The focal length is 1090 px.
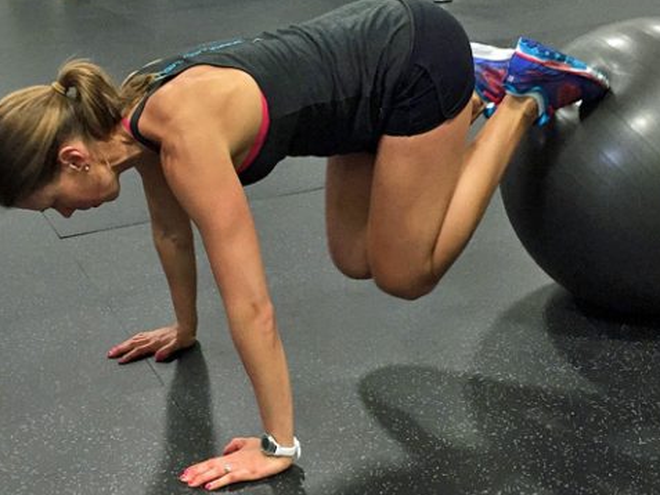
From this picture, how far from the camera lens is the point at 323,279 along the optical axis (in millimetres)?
2612

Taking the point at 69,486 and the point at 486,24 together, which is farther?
the point at 486,24

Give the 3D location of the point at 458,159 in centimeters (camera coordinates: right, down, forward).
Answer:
(24, -16, 201)

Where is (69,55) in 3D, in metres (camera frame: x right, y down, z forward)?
(-1.33, -0.98, 5.58)

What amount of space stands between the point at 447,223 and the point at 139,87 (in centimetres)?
64

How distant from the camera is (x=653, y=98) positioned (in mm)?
2017

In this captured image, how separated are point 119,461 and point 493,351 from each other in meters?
0.75

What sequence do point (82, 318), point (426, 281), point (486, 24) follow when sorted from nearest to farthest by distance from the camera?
point (426, 281), point (82, 318), point (486, 24)

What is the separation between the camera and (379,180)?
1.96m

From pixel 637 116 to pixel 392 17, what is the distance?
50 cm

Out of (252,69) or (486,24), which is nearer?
(252,69)

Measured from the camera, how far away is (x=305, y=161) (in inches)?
145

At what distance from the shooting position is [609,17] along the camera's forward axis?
545cm

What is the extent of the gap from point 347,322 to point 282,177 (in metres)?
1.22

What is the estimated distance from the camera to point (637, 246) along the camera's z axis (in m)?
2.02

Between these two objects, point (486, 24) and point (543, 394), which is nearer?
point (543, 394)

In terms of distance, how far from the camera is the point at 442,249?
2.05 metres

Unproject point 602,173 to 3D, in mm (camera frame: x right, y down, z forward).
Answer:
(503, -137, 2006)

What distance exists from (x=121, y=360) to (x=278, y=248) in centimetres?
71

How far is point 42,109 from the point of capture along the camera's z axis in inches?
63.5

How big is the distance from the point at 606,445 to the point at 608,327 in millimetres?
462

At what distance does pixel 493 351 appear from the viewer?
2.17m

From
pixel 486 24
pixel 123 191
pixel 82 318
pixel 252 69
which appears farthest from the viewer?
pixel 486 24
